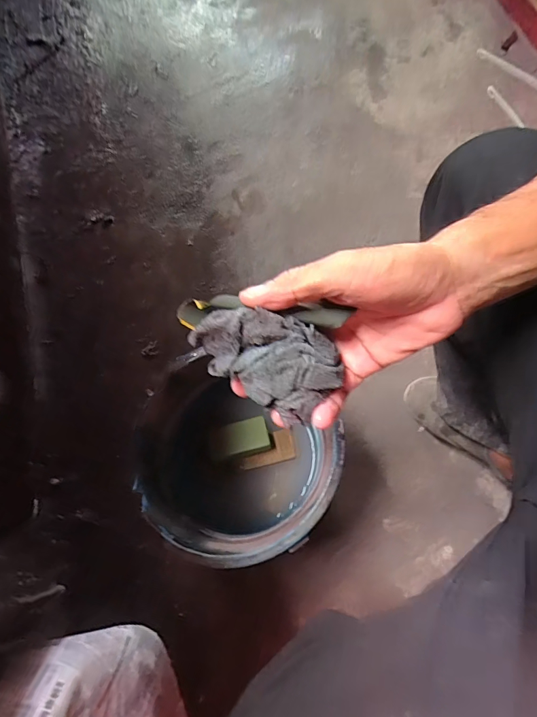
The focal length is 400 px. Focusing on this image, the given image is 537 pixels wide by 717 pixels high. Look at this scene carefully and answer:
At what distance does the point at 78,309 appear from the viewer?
31.63 inches

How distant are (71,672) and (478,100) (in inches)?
43.83

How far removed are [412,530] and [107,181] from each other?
911mm

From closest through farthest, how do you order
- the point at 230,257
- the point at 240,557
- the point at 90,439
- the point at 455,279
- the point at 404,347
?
the point at 455,279
the point at 404,347
the point at 240,557
the point at 90,439
the point at 230,257

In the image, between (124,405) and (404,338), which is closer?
(404,338)

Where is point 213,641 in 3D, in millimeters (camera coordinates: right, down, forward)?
(-86, 442, 626)

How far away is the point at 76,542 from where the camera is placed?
655 millimetres

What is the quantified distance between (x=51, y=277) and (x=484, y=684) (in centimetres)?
89.8

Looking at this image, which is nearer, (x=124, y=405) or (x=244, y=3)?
(x=124, y=405)

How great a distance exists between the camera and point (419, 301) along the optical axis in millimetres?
255

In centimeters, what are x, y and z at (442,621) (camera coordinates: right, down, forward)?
(13.9, 21.0, 32.0)

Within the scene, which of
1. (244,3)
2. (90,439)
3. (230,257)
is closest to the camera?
(90,439)

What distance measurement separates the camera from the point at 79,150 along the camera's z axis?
905mm

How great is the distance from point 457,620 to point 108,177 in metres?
0.959

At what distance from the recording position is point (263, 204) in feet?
2.763

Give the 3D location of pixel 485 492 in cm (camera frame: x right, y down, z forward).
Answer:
(34.3, 21.2, 63.3)

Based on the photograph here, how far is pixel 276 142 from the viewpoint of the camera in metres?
0.888

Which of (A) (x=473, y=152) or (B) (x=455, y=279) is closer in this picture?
(B) (x=455, y=279)

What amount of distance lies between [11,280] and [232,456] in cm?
37.6

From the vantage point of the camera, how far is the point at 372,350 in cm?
29.3

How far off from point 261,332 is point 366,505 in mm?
518

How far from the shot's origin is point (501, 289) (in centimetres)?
27.0

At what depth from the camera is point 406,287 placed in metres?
0.245
